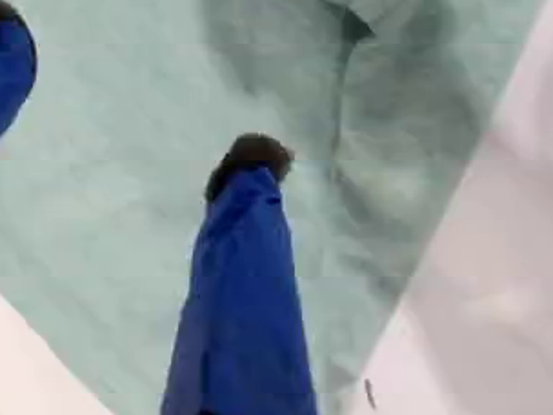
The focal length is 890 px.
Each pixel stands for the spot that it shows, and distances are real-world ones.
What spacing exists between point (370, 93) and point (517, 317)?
78 mm

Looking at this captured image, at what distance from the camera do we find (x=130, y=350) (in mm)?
334

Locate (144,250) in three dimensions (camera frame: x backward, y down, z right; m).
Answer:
(-0.315, 0.015, -0.047)

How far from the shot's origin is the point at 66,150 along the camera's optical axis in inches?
12.37

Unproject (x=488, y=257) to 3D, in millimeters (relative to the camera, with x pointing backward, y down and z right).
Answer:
(-265, 15, 61)

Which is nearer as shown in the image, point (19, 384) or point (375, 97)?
point (375, 97)

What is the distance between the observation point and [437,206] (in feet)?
0.872

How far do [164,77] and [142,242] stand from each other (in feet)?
0.203

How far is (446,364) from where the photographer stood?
0.281 metres

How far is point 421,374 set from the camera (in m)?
0.286

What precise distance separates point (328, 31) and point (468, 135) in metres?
0.050

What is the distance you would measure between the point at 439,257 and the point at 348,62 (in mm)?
64

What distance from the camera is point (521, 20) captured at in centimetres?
24.0

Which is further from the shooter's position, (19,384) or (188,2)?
(19,384)

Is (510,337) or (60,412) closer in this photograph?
(510,337)

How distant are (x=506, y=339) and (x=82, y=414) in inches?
6.87

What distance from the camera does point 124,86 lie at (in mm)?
295

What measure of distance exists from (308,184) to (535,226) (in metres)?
0.068

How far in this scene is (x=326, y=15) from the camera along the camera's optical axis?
0.259 metres

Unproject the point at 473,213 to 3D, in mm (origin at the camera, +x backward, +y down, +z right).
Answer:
(-262, 2, 56)

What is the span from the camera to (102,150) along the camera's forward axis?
30.7cm
